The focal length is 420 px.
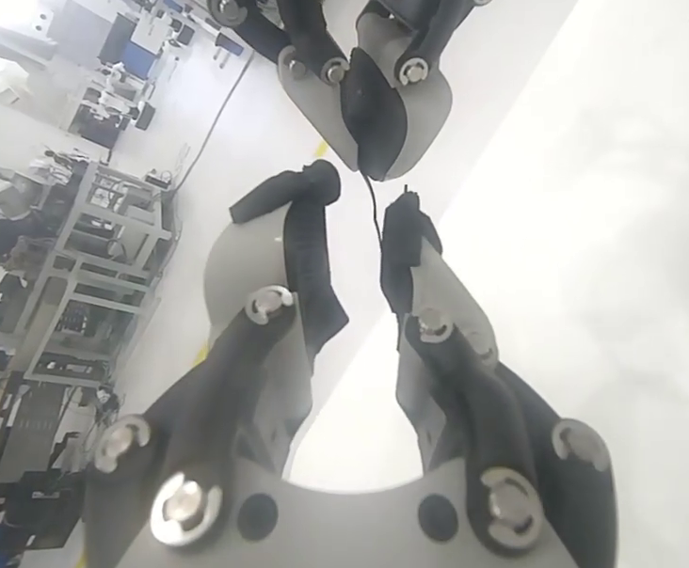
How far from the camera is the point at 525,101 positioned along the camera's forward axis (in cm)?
34.7

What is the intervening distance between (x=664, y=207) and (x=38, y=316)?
410.8cm

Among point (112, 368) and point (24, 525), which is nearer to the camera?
point (24, 525)

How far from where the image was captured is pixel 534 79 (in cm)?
34.4

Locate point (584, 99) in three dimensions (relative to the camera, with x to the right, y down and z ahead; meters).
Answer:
(0.187, -0.146, 0.303)

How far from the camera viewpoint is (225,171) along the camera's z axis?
10.534 feet

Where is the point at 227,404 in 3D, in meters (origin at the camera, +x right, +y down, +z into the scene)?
(-0.021, 0.020, 0.080)

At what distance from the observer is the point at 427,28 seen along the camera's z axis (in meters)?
0.11

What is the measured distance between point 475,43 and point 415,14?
1.57 meters

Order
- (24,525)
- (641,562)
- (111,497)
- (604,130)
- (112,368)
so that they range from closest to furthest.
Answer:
(111,497) → (641,562) → (604,130) → (24,525) → (112,368)

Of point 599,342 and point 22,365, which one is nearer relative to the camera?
point 599,342

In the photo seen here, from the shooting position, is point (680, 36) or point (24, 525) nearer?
point (680, 36)

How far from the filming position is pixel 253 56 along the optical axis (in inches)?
140.53

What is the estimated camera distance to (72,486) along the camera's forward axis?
124.45 inches

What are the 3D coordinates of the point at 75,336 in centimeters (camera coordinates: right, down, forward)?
(-232.6, 39.4, 383.9)

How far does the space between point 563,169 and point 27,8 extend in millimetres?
6454

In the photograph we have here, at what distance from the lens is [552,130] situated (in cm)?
31.8

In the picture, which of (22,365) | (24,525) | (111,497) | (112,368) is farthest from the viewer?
(112,368)

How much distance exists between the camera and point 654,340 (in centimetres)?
23.8

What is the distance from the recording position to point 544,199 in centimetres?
31.1

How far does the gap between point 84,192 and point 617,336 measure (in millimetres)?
4066

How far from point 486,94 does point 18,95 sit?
5.52m
